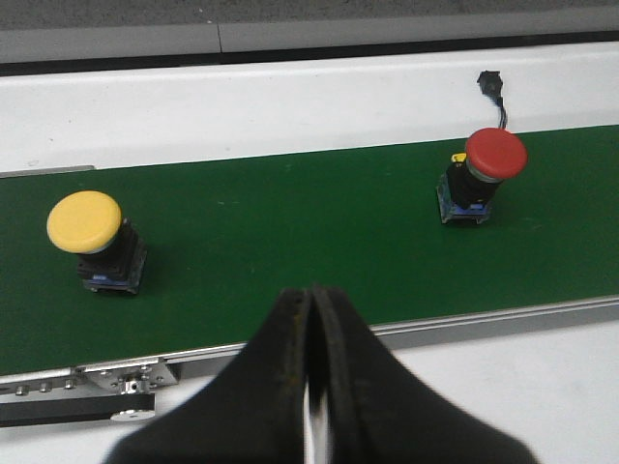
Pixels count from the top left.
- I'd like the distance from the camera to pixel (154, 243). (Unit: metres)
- 0.335 metres
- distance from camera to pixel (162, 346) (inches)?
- 11.8 inches
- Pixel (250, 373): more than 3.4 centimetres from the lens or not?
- yep
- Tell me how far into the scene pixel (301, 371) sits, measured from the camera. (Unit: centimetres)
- 7.9 centimetres
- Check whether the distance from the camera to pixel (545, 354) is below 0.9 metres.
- yep
